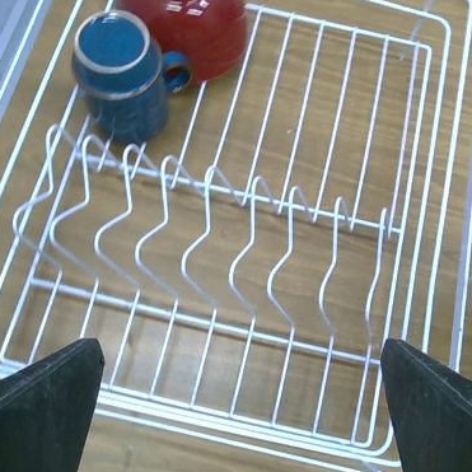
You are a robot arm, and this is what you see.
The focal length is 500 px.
The left-right offset of the red cup with respect to the end effector is 53 mm to the left.
Measured sideways from the fingers, the position of the dark-blue mug is 88 mm to the left.
